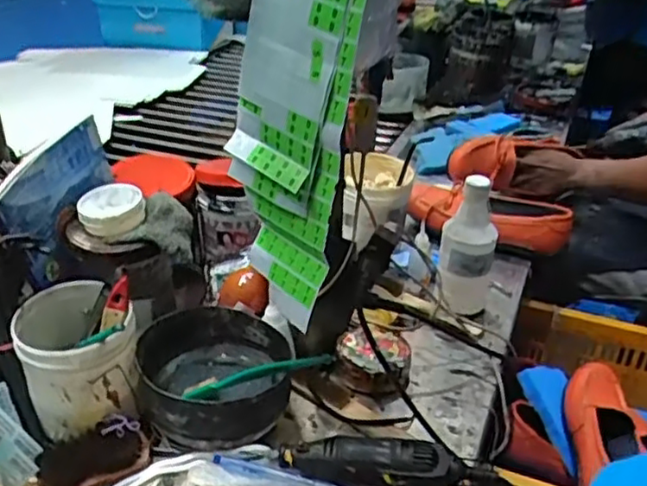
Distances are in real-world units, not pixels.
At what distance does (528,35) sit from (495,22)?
25.7cm

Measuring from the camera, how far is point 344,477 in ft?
2.113

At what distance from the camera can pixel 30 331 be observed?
2.293 feet

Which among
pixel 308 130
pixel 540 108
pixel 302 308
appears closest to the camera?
pixel 308 130

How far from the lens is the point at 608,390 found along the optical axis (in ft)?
3.367

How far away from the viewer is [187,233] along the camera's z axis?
2.352 feet

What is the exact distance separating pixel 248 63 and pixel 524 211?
24.40 inches

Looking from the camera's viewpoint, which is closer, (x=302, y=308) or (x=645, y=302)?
(x=302, y=308)

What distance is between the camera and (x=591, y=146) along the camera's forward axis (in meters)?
1.315

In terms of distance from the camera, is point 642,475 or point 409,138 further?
point 409,138

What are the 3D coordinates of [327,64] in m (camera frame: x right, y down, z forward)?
(0.003, -0.133, 0.506)

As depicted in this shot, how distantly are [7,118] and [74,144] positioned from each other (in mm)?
1064

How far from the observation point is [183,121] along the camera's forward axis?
4.724ft

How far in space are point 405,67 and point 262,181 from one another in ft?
3.265

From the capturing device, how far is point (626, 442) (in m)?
0.982

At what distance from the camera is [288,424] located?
2.416 ft

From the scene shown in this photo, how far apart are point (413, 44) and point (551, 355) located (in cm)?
73.4

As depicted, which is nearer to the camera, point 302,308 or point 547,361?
point 302,308

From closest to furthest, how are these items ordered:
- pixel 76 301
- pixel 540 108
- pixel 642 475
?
pixel 642 475 < pixel 76 301 < pixel 540 108

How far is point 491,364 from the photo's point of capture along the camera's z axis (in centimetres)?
82.2

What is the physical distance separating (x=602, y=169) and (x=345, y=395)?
658 mm

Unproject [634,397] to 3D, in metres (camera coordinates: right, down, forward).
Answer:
(0.520, 0.258, 1.152)

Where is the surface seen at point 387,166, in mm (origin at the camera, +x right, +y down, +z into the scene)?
(95, -115, 1019)
